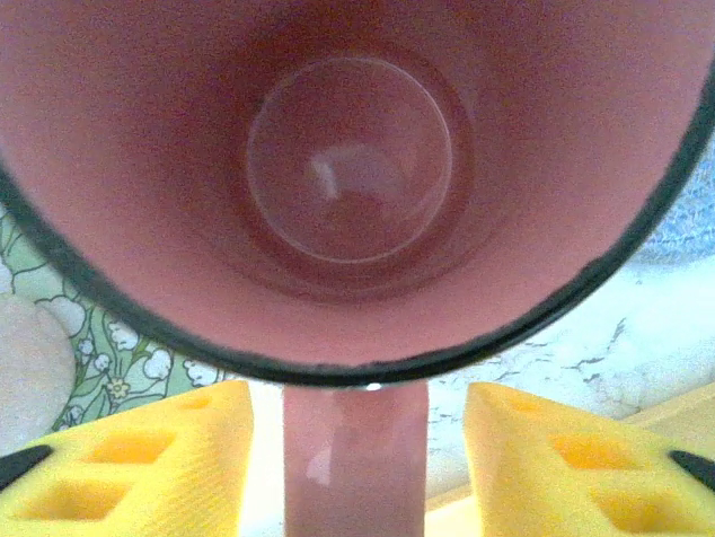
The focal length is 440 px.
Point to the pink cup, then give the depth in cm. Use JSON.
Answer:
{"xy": [356, 168], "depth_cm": 15.3}

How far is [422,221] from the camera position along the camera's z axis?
0.504 feet

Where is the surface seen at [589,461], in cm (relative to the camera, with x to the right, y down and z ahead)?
(3.8, 3.2, 7.3)

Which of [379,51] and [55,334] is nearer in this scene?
[379,51]

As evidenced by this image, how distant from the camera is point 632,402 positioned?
17.4 cm

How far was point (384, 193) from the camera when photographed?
0.154 m

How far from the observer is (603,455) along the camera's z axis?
0.229 feet

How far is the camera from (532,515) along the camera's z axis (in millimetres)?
62

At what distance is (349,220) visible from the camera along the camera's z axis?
154 millimetres

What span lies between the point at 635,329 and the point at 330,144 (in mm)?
137

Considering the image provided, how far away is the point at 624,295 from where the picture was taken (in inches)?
6.76

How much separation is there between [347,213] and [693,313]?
14.1cm

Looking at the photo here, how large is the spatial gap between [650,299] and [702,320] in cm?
2.2

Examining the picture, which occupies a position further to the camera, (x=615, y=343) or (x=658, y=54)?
(x=615, y=343)

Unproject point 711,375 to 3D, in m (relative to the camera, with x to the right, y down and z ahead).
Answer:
(0.140, 0.042, 0.173)

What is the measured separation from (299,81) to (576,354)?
0.476 feet

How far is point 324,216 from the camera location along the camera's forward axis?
0.153 metres

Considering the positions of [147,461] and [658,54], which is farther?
[147,461]
